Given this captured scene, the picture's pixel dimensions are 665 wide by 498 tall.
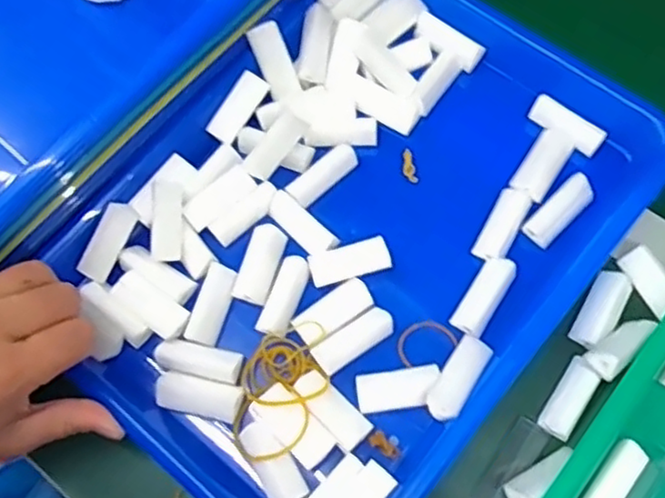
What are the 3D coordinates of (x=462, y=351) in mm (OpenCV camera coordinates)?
(69, 55, 351)

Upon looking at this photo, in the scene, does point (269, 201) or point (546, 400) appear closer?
point (546, 400)

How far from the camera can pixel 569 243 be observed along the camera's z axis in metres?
0.387

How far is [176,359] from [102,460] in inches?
2.76

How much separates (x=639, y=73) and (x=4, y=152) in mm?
516

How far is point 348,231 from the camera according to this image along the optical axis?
15.74 inches

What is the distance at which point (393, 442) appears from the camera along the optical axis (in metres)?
0.352

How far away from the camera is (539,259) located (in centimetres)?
38.8

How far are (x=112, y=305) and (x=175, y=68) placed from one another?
0.141 m

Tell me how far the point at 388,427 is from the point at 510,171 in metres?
0.171

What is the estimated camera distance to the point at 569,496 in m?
0.325

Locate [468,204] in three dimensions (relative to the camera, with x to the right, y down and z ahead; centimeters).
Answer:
(8.2, -2.6, 39.9)

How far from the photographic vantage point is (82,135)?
36.9 cm

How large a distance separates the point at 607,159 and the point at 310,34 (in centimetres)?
20.0

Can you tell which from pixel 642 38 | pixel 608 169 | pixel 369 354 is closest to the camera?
pixel 369 354

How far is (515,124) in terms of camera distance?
41.8 cm

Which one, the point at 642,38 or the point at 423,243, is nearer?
the point at 423,243

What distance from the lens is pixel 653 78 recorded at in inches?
23.30

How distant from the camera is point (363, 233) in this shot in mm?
400

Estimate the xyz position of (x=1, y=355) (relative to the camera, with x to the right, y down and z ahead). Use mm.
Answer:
(-152, 49, 307)

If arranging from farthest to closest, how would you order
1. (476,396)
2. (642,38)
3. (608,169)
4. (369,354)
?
(642,38), (608,169), (369,354), (476,396)

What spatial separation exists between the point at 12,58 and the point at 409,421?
1.083 ft

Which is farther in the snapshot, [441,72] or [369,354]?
[441,72]
